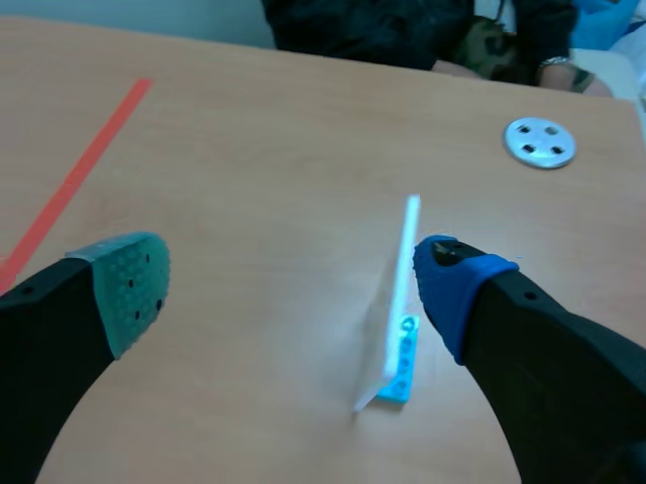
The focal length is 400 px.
Prompt: The surface at (329, 363) — depth? Roughly is fine.
Response: about 32 centimetres

Prompt: Could you tell me how far apart the surface at (440, 169) and the surface at (73, 197) really are? Roughly is fine.
Response: about 39 centimetres

Prompt: From where this photo was taken, how far away is the surface at (73, 197)? Roughly is fine.
Response: about 40 centimetres

Prompt: what depth is the surface at (440, 169) at
Roughly is fine.
Response: about 43 centimetres

Prompt: is the surface at (332, 216) closer than 90 centimetres to the camera
Answer yes or no.
Response: yes

Prompt: how far away is the surface at (347, 112) from the surface at (332, 216)
Roughly is fine.
Response: about 15 centimetres

Prompt: Range to the surface at (62, 92)? Roughly is fine.
Response: about 49 centimetres

